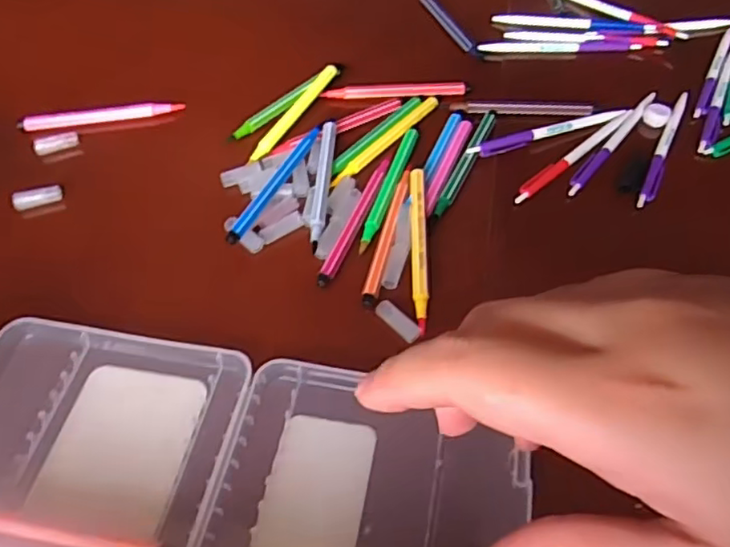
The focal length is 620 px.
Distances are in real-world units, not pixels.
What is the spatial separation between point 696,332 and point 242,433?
0.860 feet

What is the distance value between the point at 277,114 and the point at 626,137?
27.0 cm

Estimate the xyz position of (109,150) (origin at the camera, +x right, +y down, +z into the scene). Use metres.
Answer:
(-0.195, -0.094, 0.477)

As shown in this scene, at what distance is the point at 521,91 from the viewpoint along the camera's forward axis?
1.648ft

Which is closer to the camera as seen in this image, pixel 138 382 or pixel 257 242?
pixel 138 382

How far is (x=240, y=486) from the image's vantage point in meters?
0.321

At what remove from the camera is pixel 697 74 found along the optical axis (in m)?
0.503

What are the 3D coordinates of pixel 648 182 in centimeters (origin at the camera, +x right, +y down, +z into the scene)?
(20.3, -6.5, 43.5)

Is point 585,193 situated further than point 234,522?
Yes

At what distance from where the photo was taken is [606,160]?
45.0cm

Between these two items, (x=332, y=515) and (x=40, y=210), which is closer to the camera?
(x=332, y=515)

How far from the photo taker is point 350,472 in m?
0.328

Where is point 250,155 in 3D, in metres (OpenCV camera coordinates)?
(-0.086, -0.089, 0.467)

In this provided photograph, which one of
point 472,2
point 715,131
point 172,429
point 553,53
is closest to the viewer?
point 172,429

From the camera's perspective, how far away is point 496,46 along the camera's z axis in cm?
53.0

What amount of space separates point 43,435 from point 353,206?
0.232 meters

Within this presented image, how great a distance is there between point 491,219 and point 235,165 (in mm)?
192

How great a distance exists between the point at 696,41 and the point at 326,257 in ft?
1.281

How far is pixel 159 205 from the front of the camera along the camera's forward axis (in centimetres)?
44.3

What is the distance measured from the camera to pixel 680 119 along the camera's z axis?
46.6cm

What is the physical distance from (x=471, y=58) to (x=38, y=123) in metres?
0.357

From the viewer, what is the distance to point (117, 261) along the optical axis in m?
0.431

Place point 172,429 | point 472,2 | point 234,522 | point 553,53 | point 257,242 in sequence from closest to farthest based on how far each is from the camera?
point 234,522, point 172,429, point 257,242, point 553,53, point 472,2
